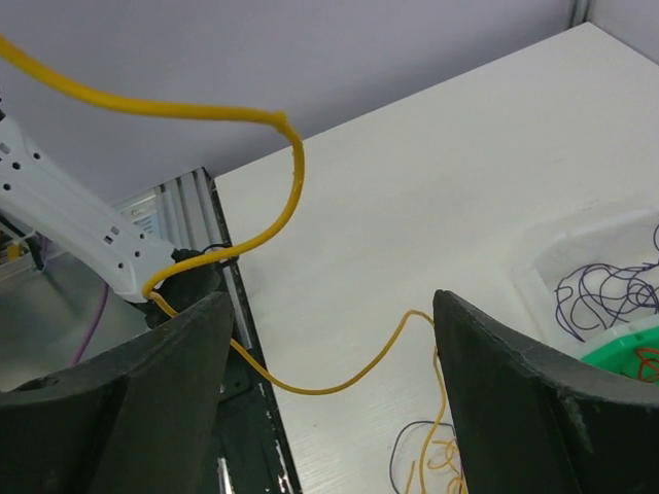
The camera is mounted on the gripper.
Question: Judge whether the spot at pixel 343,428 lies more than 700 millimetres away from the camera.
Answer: No

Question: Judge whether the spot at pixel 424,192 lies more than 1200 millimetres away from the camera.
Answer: No

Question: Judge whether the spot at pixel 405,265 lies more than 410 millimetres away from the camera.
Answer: Yes

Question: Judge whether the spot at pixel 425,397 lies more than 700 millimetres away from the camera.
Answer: No

